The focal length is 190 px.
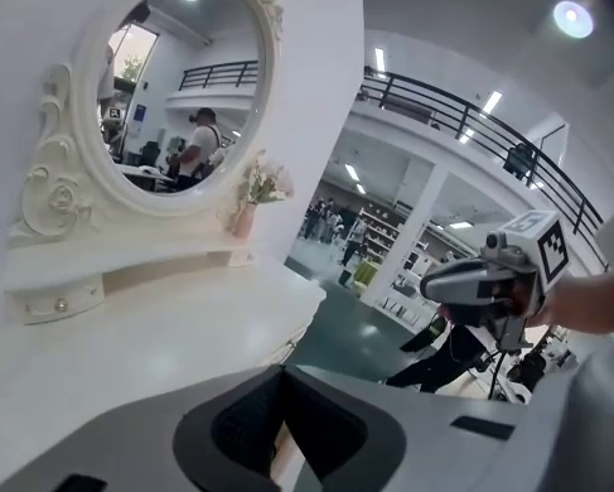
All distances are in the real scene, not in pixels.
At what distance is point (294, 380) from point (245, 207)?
0.615m

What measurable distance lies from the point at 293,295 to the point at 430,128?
3341mm

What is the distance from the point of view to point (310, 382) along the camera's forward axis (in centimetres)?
7.7

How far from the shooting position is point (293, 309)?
0.567 m

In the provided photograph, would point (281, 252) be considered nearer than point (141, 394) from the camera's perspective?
No

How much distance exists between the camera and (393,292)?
10.670 feet

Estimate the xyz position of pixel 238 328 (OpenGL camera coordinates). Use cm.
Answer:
(-15.2, -18.5, -38.5)

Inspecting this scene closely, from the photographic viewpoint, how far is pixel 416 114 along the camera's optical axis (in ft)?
9.073

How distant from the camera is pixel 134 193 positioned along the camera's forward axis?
319 millimetres

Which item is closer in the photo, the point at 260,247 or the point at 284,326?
the point at 284,326

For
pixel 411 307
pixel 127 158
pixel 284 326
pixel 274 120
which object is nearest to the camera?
pixel 127 158

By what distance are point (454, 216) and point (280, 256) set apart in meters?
4.421

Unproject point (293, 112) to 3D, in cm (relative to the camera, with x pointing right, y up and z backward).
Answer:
(-4.3, 52.6, -68.6)

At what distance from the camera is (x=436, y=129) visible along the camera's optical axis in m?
2.631

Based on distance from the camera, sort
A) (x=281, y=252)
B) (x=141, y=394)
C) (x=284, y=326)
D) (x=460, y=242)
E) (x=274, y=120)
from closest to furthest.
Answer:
(x=141, y=394)
(x=284, y=326)
(x=274, y=120)
(x=281, y=252)
(x=460, y=242)

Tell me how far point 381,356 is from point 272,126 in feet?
8.265

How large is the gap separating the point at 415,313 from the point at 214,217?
12.001 ft

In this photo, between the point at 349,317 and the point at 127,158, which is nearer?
the point at 127,158

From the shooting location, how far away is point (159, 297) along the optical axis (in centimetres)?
34.1

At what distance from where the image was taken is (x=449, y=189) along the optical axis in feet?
10.378

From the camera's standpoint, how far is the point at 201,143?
45.3 centimetres

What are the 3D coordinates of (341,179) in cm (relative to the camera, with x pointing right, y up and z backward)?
(84.0, 162.1, -462.2)

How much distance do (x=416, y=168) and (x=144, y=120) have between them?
3903mm
